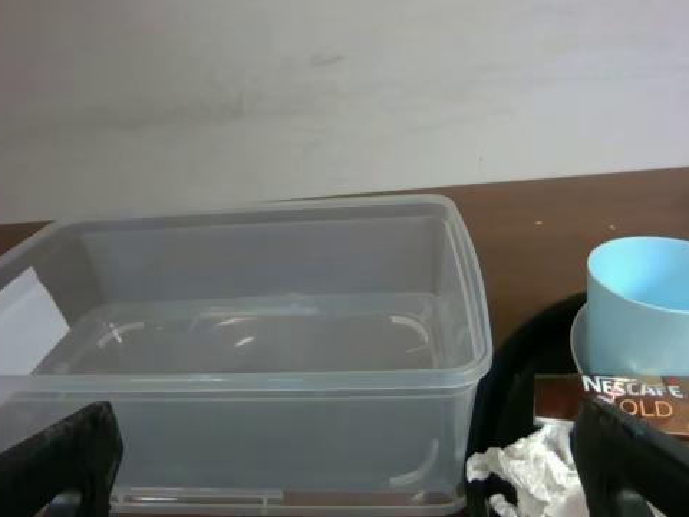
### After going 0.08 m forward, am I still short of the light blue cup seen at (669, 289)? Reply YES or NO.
YES

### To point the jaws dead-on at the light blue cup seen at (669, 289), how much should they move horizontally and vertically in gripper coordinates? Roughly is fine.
The in-plane displacement from the gripper axis to the light blue cup seen at (669, 289) amounts to 0.20 m right and 0.07 m down.

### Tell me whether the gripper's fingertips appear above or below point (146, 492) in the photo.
The gripper's fingertips appear above point (146, 492) in the photo.

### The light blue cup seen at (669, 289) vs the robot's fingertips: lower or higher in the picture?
In the picture, the light blue cup seen at (669, 289) appears higher than the robot's fingertips.

